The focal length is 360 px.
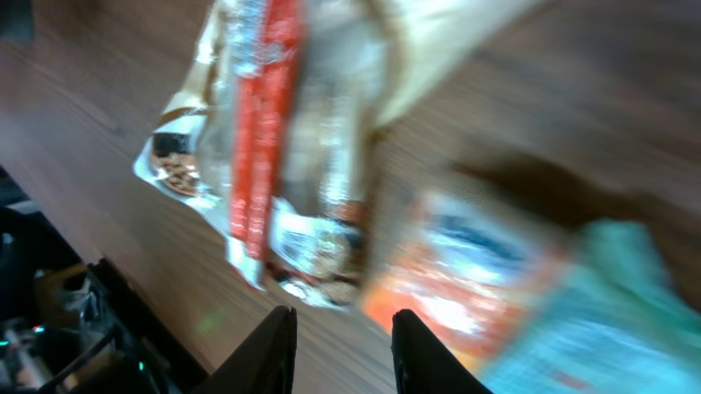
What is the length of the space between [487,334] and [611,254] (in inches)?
1.86

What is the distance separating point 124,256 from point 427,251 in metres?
0.377

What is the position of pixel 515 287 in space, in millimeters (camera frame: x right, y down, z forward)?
(54, 29, 113)

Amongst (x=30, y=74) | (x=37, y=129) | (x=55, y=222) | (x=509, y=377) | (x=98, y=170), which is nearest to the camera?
(x=509, y=377)

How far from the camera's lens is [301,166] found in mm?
149

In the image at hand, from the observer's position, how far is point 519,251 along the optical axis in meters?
0.110

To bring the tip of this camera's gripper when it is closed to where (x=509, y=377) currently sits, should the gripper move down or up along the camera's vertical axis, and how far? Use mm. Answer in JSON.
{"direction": "down", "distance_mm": 30}

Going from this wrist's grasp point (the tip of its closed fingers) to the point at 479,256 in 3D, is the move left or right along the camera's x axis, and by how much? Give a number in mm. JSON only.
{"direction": "right", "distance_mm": 44}

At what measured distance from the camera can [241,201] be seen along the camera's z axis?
16.7 centimetres

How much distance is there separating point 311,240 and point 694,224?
134mm

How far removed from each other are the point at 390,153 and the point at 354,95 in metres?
0.035

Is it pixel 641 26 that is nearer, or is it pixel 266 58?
pixel 641 26

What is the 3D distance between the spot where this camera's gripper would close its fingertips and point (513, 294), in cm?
5.8

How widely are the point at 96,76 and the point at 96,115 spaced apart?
0.040 metres

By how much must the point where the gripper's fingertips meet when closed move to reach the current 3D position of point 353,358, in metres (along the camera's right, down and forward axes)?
(0.004, 0.064, 0.120)

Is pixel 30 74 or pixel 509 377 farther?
pixel 30 74

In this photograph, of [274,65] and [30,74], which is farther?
[30,74]

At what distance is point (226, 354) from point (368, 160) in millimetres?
251

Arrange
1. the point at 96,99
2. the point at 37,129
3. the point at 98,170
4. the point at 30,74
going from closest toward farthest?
1. the point at 96,99
2. the point at 98,170
3. the point at 30,74
4. the point at 37,129

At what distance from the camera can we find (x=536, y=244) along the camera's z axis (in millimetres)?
108

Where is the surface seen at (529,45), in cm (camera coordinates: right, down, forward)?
(5.9, -4.9, 11.5)

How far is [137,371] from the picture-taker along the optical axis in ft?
1.135

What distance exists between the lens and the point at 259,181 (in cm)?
15.5

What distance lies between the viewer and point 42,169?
0.460 m

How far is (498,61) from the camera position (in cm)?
12.1

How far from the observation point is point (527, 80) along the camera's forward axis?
11.8 cm

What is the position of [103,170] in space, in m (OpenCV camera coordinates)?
(-0.240, -0.025, 0.347)
